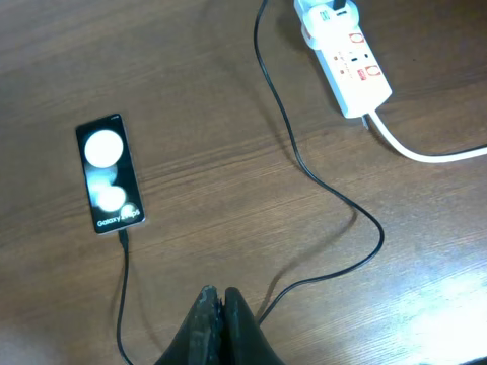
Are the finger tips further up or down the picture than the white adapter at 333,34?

In the picture, the finger tips appear further down.

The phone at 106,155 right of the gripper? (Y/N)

N.

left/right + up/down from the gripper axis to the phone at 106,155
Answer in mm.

In the tool frame, pointing the fingers straight at the phone at 106,155 calls for a shift of 169 mm left and 89 mm down.

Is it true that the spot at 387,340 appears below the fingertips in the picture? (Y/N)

Y.

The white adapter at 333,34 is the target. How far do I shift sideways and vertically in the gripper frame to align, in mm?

To line the gripper up with the white adapter at 333,34 in its own frame, it should move 143 mm right and 68 mm up.

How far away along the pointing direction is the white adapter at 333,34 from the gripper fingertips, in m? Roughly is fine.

The fingertips would draw even with the white adapter at 333,34 after a forward move of 0.41 m.

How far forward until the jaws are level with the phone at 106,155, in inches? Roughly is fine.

To be level with the phone at 106,155, the gripper must still advance 14 in.

